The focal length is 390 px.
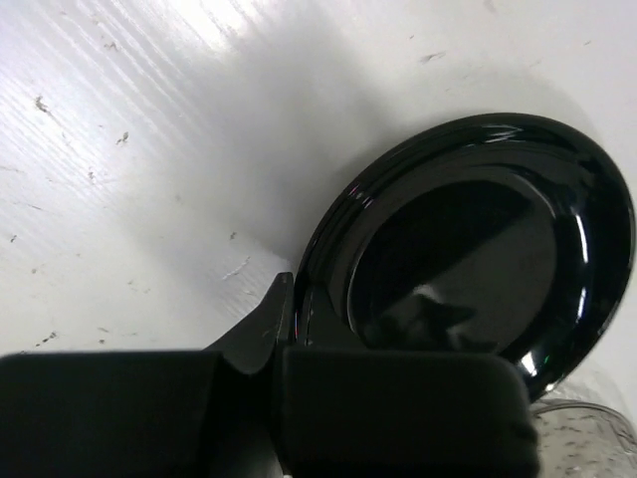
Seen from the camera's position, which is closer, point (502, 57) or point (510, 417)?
point (510, 417)

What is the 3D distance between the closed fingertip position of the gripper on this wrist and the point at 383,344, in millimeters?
51

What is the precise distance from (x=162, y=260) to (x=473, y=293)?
13.1cm

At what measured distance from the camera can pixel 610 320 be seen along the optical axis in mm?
184

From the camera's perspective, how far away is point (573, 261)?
0.568 feet

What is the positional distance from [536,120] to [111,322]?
184 millimetres

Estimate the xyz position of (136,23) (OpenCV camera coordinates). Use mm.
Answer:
(-57, -68, 121)

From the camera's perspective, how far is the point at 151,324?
16.3 cm

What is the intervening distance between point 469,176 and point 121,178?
0.129m

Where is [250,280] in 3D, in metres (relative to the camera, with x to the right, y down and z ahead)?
(-0.028, 0.015, 0.161)

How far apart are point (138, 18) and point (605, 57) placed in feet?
0.548

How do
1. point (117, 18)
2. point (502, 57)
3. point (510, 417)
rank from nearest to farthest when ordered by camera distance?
point (510, 417), point (117, 18), point (502, 57)

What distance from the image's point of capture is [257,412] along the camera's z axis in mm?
56

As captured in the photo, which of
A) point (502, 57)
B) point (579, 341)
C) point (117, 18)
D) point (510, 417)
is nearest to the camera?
point (510, 417)

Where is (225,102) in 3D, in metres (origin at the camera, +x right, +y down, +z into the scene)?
(-0.032, -0.048, 0.133)

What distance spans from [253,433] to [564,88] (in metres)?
0.164

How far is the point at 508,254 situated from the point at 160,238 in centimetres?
14.3

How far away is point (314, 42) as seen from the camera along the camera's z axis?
0.130 m

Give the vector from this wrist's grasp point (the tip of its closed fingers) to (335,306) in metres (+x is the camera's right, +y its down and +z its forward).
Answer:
(0.013, 0.009, 0.011)

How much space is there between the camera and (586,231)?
168mm

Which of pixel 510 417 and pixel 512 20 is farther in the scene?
pixel 512 20

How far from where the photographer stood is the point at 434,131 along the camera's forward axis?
0.472 feet

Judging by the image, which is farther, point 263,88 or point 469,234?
point 469,234

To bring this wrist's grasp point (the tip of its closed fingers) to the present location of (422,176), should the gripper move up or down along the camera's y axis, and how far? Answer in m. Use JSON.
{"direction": "up", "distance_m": 0.041}

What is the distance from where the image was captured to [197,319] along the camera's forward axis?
16.5cm

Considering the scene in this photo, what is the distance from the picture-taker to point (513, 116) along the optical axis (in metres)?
0.146

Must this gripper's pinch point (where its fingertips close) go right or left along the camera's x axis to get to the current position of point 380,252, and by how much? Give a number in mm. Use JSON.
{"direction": "right", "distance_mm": 31}
